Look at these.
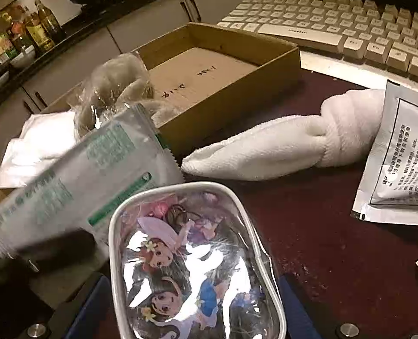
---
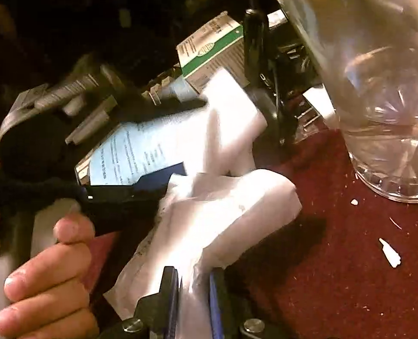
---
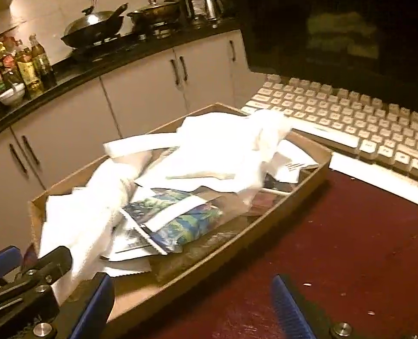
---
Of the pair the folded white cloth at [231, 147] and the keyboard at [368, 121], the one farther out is the keyboard.
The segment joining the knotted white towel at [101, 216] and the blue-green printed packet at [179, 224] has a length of 69mm.
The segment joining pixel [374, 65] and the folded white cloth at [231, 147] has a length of 261mm.
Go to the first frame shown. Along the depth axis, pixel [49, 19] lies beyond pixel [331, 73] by 660mm.
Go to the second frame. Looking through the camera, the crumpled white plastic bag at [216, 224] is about 123mm away.
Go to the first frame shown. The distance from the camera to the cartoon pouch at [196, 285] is 95mm.
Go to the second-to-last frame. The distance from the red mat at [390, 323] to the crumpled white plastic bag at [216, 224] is 92mm.
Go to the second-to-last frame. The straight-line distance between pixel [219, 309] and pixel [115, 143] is 259mm.
